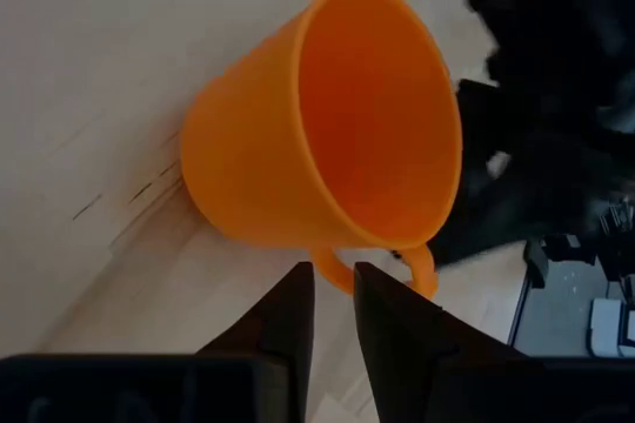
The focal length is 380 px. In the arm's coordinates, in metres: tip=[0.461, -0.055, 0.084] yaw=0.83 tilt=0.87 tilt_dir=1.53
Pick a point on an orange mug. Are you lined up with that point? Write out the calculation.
Orange mug: at (320, 133)
Going straight down, the gripper lands at: (197, 281)
Offset right in the image ≈ 0.044 m
Offset up in the image ≈ 0.072 m
Image right, in the arm's axes = (cos(yaw), sin(yaw)) = (cos(0.83), sin(0.83)) = (0.675, 0.738)
Image up, in the arm's axes = (-sin(yaw), cos(yaw)) = (-0.738, 0.675)
Move = offset right · image right + offset up · image up = 0.044 · (0.675, 0.738) + 0.072 · (-0.738, 0.675) = (-0.023, 0.081) m
New position = tip + move = (0.461, -0.055) + (-0.023, 0.081) = (0.438, 0.026) m
Length of the move = √((-0.023)² + 0.081²) = 0.084 m
Lined up (within 0.02 m)? 0.084 ≥ 0.02, so no
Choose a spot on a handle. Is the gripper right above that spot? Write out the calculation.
Handle: at (418, 256)
Going straight down, the gripper lands at: (197, 281)
Offset right in the image ≈ 0.064 m
Offset up in the image ≈ 0.010 m
Image right, in the arm's axes = (cos(yaw), sin(yaw)) = (cos(0.83), sin(0.83)) = (0.675, 0.738)
Image up, in the arm's axes = (-sin(yaw), cos(yaw)) = (-0.738, 0.675)
Move = offset right · image right + offset up · image up = 0.064 · (0.675, 0.738) + 0.010 · (-0.738, 0.675) = (0.036, 0.054) m
New position = tip + move = (0.461, -0.055) + (0.036, 0.054) = (0.497, -0.001) m
Length of the move = √(0.036² + 0.054²) = 0.065 m
Lined up (within 0.02 m)? 0.065 ≥ 0.02, so no
